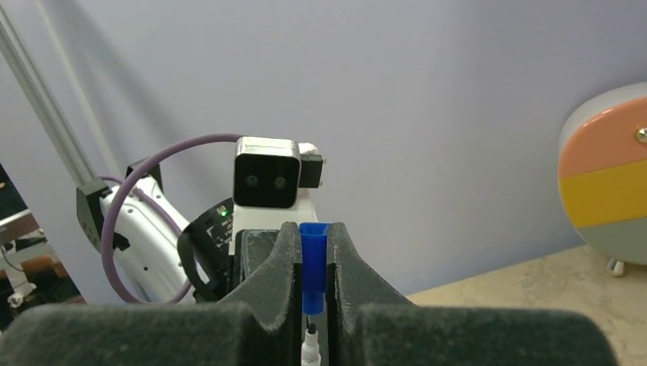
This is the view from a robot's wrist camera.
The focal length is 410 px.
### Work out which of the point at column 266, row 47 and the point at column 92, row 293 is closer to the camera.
The point at column 266, row 47

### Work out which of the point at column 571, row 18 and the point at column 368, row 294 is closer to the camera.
The point at column 368, row 294

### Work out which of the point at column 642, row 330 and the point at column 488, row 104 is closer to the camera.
The point at column 642, row 330

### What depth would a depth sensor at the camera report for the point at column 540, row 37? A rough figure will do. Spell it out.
Sixty-seven centimetres

